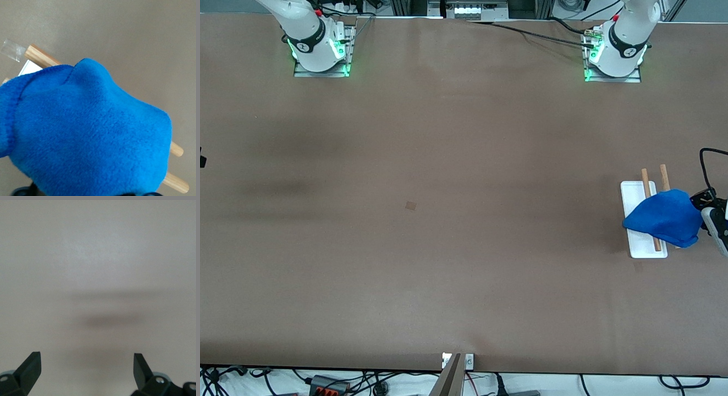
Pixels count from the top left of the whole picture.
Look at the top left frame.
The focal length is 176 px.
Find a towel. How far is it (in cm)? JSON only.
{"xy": [81, 140], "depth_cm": 10.9}
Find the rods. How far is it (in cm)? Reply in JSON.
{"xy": [39, 54], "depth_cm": 16.2}
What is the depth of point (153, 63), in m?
0.339
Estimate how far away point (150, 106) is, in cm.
14.0
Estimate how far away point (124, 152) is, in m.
0.104
